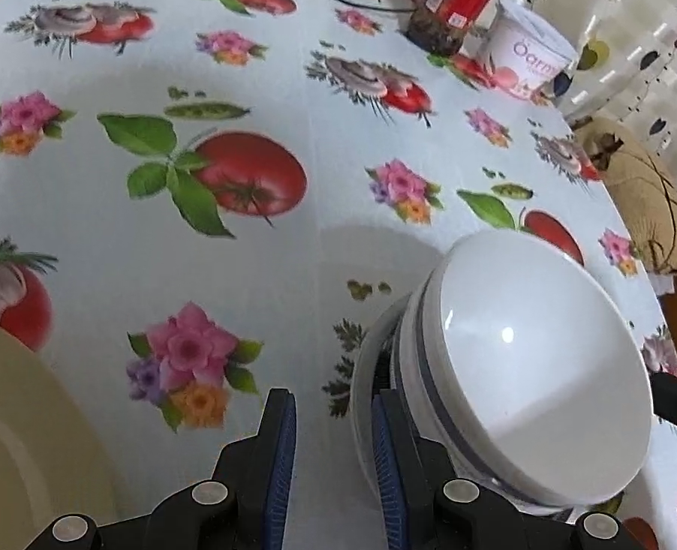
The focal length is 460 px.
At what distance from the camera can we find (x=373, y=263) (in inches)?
10.04

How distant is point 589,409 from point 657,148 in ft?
3.03

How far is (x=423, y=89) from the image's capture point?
397 millimetres

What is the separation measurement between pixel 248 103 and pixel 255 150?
0.148 feet

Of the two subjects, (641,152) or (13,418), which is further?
(641,152)

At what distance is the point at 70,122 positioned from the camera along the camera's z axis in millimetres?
225

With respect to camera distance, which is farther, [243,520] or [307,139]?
[307,139]

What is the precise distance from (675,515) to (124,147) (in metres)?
0.46

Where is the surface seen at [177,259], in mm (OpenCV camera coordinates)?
(-76, -8, 209)

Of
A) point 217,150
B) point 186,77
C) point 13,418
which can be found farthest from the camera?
point 186,77

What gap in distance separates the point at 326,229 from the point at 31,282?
0.16 meters

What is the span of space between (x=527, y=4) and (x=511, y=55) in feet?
0.59

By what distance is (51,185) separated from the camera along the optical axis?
0.20 metres

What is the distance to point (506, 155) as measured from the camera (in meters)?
0.39

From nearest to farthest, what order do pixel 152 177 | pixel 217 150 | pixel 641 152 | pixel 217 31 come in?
pixel 152 177 < pixel 217 150 < pixel 217 31 < pixel 641 152

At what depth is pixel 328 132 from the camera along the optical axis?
0.30 meters

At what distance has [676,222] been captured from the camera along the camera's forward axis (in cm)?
62.2

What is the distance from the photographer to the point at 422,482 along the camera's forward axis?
81 mm

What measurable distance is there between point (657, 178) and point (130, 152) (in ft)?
2.54

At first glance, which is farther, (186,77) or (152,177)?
(186,77)

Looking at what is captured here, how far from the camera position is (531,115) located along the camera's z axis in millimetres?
477

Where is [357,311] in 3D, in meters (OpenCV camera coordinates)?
(0.010, 0.018, 0.234)

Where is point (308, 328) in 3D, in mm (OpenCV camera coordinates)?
(-14, 25, 218)
